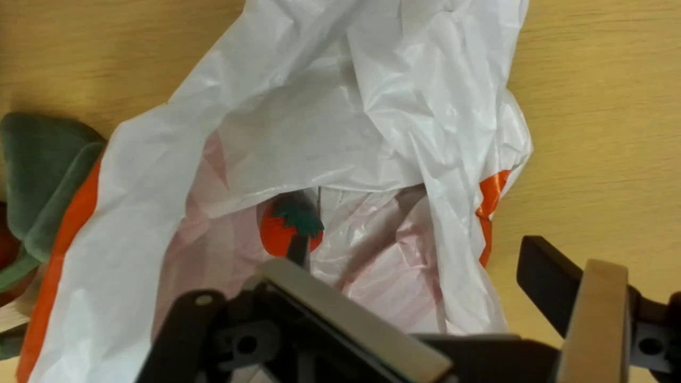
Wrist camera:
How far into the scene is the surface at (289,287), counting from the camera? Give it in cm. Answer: 10.9 centimetres
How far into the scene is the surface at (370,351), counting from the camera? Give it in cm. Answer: 8.0 centimetres
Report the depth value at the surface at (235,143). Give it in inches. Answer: 9.8 inches
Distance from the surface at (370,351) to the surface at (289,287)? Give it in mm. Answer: 36 millimetres
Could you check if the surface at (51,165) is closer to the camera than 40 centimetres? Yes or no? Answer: Yes
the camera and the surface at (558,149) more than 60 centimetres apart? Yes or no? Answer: No
